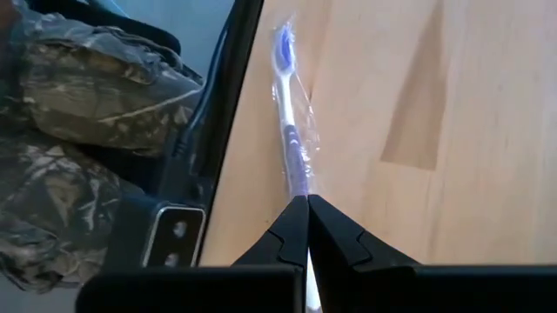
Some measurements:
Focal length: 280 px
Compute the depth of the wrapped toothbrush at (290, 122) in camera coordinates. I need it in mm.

180 mm

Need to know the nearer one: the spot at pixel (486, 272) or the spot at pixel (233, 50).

the spot at pixel (486, 272)

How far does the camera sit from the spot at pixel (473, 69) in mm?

168 mm

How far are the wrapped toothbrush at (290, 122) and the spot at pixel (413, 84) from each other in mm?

80 mm

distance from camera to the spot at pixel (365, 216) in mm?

165 mm

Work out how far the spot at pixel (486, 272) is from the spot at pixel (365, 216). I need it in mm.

134 mm

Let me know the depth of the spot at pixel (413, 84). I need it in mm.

174 mm

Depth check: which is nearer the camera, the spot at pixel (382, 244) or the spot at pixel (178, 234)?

the spot at pixel (382, 244)

